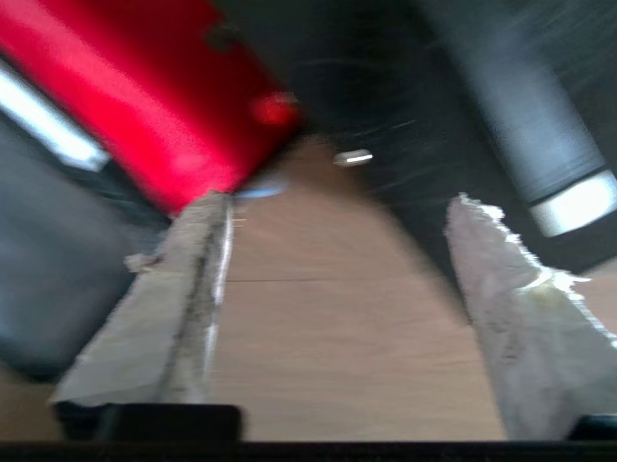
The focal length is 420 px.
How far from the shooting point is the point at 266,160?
0.279m

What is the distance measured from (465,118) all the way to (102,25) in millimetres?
201

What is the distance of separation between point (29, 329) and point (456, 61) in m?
0.354

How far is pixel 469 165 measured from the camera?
21.4cm

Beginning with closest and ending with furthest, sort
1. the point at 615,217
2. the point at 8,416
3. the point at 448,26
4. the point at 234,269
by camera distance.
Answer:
1. the point at 448,26
2. the point at 615,217
3. the point at 234,269
4. the point at 8,416

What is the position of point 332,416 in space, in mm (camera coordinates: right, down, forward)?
(31, 241, 532)

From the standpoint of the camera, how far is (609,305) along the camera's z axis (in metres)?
0.403

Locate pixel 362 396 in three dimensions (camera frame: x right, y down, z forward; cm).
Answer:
(6.6, 20.5, 50.8)

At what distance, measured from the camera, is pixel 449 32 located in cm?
17.4

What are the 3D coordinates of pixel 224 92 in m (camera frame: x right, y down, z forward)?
(-0.053, -0.088, 0.261)

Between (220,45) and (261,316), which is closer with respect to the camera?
(220,45)

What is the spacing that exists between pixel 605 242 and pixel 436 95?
123 mm

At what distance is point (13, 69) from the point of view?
21.1 cm

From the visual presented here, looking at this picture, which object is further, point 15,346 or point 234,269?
point 234,269

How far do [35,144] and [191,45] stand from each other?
0.347 ft

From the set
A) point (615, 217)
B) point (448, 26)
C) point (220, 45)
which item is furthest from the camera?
point (220, 45)

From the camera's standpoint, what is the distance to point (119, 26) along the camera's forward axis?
0.231 metres

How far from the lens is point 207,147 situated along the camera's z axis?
9.84 inches

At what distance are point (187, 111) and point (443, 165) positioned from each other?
150 mm

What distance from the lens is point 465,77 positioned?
182mm

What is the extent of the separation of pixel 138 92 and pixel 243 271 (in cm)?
24.4

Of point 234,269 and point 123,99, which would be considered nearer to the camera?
point 123,99

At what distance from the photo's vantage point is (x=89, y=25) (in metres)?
0.222
